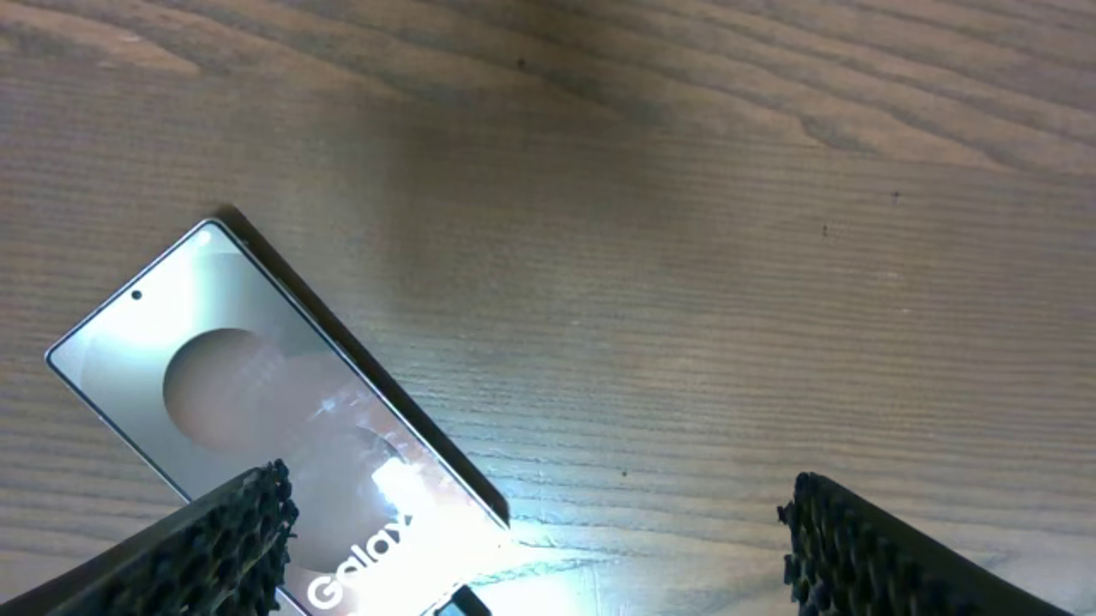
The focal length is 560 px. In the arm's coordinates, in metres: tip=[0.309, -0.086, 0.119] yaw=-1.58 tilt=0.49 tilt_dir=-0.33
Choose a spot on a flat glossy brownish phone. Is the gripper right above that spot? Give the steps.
Flat glossy brownish phone: at (257, 402)
Going straight down, the gripper lands at: (495, 394)
Error right in the image ≈ -0.087 m
Error up in the image ≈ -0.001 m
Image right, in the arm's axes = (cos(yaw), sin(yaw)) = (cos(-1.58), sin(-1.58)) = (-0.009, -1.000)
Image up, in the arm's axes = (-sin(yaw), cos(yaw)) = (1.000, -0.009)
Move = error right × image right + error up × image up = -0.087 × (-0.009, -1.000) + (-0.001) × (1.000, -0.009) = (0.000, 0.087) m
New position = tip + move = (0.309, -0.086) + (0.000, 0.087) = (0.309, 0.001) m
Length of the move = √(0.000² + 0.087²) = 0.087 m
Lined up (within 0.02 m)? 0.087 ≥ 0.02, so no
